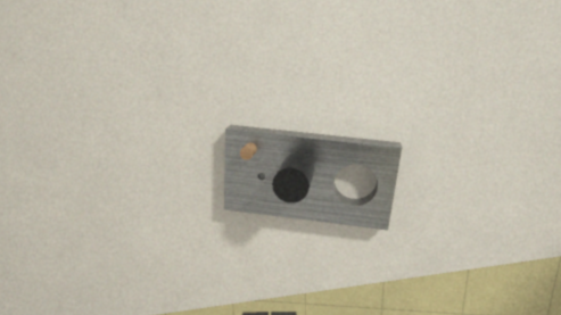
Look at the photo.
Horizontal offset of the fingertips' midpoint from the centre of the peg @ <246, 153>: 42 mm
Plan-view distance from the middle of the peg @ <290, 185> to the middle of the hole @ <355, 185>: 36 mm
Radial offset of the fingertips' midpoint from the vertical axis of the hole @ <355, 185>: 26 mm
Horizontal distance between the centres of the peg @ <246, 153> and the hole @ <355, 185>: 67 mm
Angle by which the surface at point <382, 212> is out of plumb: 90°
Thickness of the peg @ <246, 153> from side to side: 8 mm
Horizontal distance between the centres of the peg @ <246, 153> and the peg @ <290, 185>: 31 mm
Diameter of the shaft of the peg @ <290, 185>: 20 mm
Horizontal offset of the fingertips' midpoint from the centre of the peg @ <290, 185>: 11 mm
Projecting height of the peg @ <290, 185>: 31 mm
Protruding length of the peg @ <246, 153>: 11 mm
